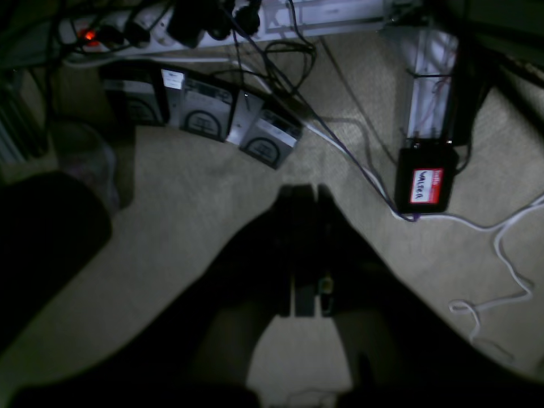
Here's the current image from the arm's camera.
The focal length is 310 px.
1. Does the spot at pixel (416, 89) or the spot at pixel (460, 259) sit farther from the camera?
I'd go with the spot at pixel (460, 259).
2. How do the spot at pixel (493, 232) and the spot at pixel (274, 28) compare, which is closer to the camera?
Should be the spot at pixel (274, 28).
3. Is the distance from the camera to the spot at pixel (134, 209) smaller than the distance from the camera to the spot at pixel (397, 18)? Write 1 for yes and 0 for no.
0
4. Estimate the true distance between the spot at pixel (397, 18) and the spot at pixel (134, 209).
About 62.9 centimeters.
